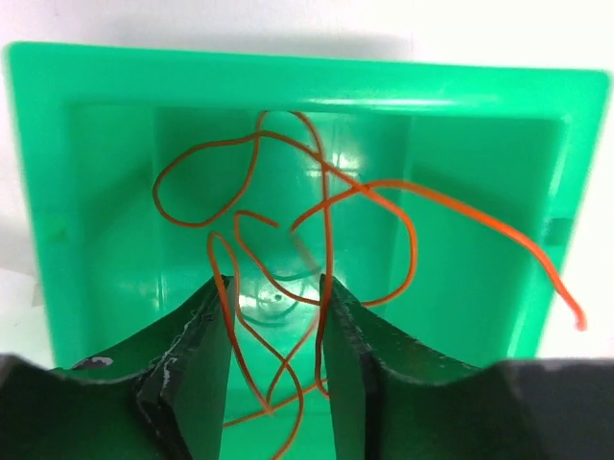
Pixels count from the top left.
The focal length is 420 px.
Q1. Which is closest to the camera between pixel x=495, y=270 and pixel x=91, y=48?
1: pixel x=495, y=270
2: pixel x=91, y=48
A1. 2: pixel x=91, y=48

Q2. Which is closest to the camera between pixel x=224, y=126 and the bin near x=310, y=69?
1: pixel x=224, y=126
2: the bin near x=310, y=69
A2. 2: the bin near x=310, y=69

Q3. Which is closest to the camera between pixel x=511, y=344 and pixel x=576, y=135?
1: pixel x=511, y=344
2: pixel x=576, y=135
A3. 2: pixel x=576, y=135

Q4. What's the distance from my viewpoint to pixel x=184, y=201?
1: 1.4 in
2: 6.3 in
3: 3.0 in
4: 0.7 in
A4. 2: 6.3 in

Q5. i need the depth for pixel x=583, y=40
1: 3.0 in
2: 6.5 in
A5. 2: 6.5 in

Q6. Give an estimate of the distance between the bin near x=310, y=69 and pixel x=495, y=270.
1: 3.1 in
2: 4.5 in
A6. 1: 3.1 in

